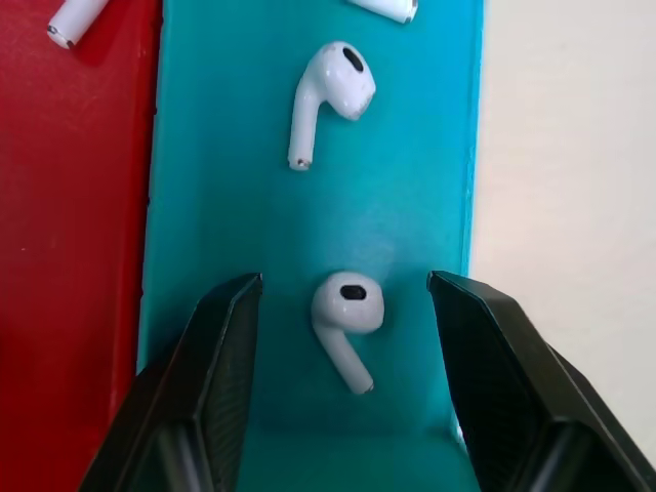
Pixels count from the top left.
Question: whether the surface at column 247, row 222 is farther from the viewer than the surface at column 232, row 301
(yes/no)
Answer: yes

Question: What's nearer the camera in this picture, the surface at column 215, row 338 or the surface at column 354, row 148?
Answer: the surface at column 215, row 338

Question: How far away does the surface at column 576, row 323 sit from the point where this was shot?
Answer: 125 millimetres

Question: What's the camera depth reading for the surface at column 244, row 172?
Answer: 100 millimetres

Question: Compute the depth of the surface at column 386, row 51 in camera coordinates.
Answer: 109 millimetres

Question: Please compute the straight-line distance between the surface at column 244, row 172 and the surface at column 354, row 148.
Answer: 30 millimetres

